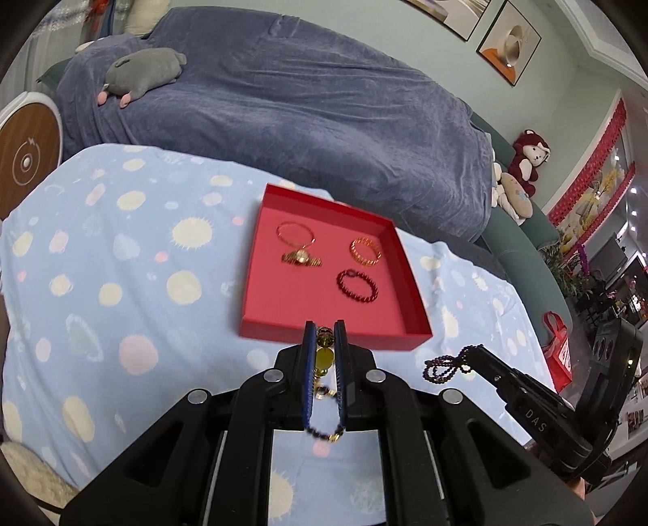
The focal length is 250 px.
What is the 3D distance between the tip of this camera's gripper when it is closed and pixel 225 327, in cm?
17.2

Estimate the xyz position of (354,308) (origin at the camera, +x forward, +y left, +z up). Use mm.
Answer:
(348, -43, -65)

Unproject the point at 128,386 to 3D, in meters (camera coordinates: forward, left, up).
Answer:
(0.165, 0.192, -0.122)

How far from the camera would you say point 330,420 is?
0.231m

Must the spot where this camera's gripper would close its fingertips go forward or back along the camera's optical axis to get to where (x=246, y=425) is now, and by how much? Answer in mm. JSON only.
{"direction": "back", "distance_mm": 81}

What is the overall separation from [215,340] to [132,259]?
0.512 ft

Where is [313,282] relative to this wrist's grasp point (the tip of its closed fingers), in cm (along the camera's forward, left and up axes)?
(21.9, 1.5, 0.8)

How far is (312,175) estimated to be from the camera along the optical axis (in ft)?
2.944

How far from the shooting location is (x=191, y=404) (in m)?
0.055

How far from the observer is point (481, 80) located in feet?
4.171

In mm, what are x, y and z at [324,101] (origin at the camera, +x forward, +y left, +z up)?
(1033, 0, 788)

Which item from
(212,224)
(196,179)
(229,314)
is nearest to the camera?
(229,314)

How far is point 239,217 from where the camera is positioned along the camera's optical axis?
1.230 ft

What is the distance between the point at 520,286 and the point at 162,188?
1353mm

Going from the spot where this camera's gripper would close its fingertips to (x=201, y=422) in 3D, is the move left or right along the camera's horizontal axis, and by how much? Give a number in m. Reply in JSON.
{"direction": "left", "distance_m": 0.032}

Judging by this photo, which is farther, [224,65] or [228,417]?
[224,65]

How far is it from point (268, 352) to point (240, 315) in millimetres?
54

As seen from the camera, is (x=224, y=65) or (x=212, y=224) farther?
(x=224, y=65)

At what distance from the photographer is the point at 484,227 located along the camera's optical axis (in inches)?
47.37

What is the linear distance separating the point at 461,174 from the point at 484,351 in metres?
1.338

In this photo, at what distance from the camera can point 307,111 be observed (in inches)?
39.49

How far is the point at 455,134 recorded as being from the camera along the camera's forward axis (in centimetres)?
123.9

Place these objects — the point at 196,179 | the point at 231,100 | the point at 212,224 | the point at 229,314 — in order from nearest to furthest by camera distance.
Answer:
1. the point at 229,314
2. the point at 212,224
3. the point at 196,179
4. the point at 231,100

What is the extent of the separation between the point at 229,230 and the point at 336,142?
0.718m

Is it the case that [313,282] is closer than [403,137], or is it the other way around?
[313,282]

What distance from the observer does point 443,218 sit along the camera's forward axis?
1124mm

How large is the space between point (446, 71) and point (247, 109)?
1.480m
